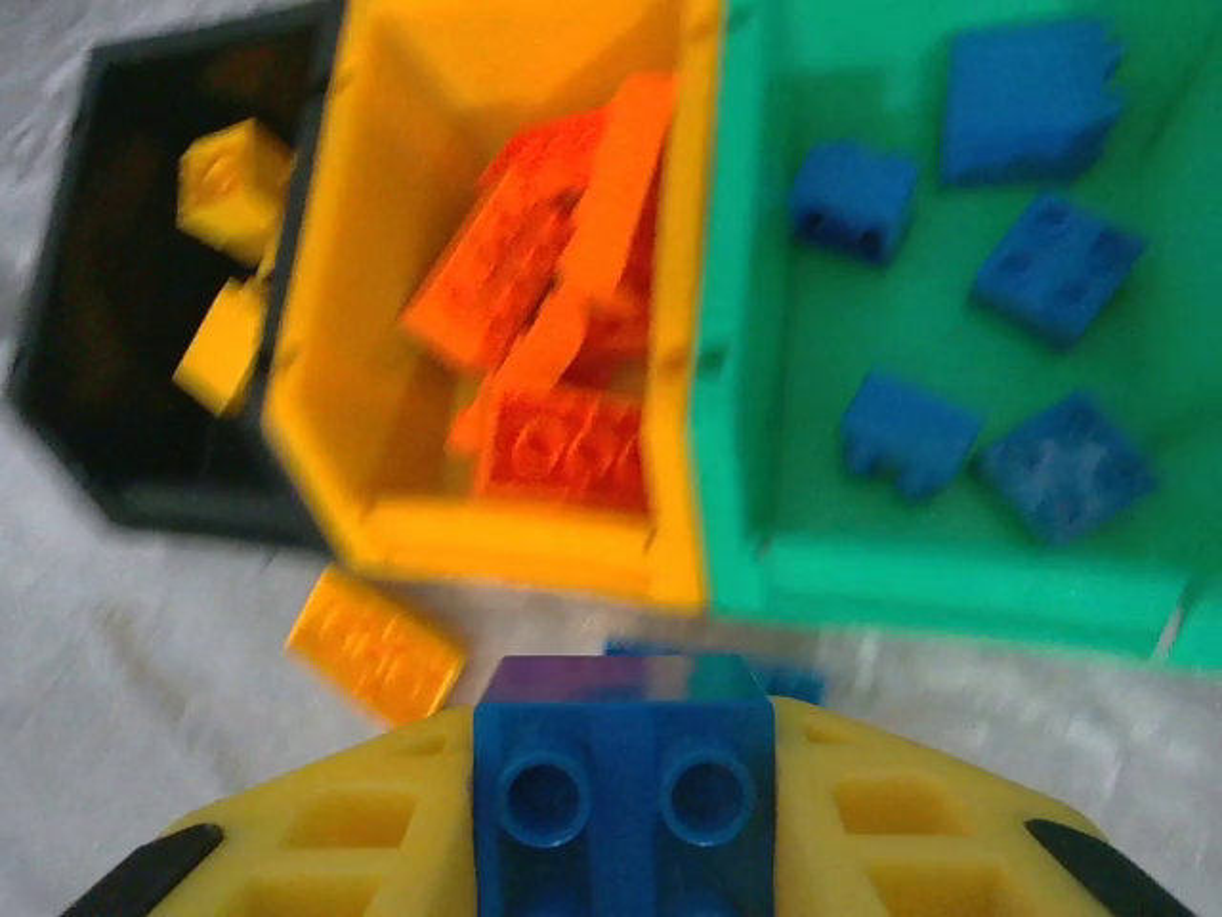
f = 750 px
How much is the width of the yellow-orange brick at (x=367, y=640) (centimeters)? 3.4
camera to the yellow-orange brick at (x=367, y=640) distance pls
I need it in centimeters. 25.4
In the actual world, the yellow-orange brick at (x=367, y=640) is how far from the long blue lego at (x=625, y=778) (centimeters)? 20.3
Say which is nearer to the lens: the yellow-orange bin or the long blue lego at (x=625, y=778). long blue lego
